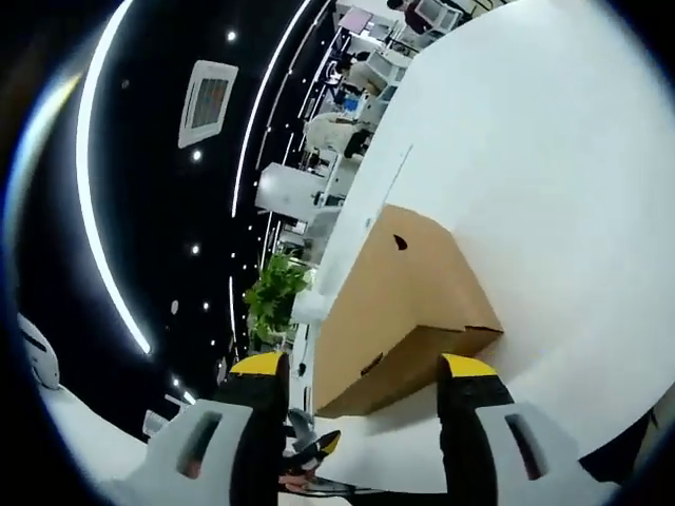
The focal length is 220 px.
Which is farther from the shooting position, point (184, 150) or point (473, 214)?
point (184, 150)

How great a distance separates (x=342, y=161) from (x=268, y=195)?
9.855ft

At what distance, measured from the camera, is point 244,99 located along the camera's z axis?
2.636m

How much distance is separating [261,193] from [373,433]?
5878 mm

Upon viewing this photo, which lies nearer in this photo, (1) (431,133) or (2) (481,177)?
(2) (481,177)

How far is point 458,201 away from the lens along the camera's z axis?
0.255 metres

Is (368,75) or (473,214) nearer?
(473,214)

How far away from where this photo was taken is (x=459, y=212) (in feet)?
0.813

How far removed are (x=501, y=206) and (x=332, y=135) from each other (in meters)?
2.643

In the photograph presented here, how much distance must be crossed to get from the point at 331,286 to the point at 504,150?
2.523 feet

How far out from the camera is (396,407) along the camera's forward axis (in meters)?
0.244

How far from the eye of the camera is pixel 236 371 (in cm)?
7.9

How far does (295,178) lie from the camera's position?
17.607 feet

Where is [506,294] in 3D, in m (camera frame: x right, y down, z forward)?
(0.128, 0.032, 0.154)

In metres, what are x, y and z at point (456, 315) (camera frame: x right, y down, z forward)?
(0.066, 0.038, 0.132)

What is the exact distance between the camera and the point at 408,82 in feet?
2.103

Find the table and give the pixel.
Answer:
(547, 158)

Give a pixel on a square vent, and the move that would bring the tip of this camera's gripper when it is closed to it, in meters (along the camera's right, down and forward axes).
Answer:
(206,100), offset (-1.607, -1.735, 1.400)

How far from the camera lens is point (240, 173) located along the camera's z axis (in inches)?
147.27

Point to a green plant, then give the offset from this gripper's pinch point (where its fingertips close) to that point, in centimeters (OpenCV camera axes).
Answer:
(276,291), offset (-30.4, 7.4, 66.7)
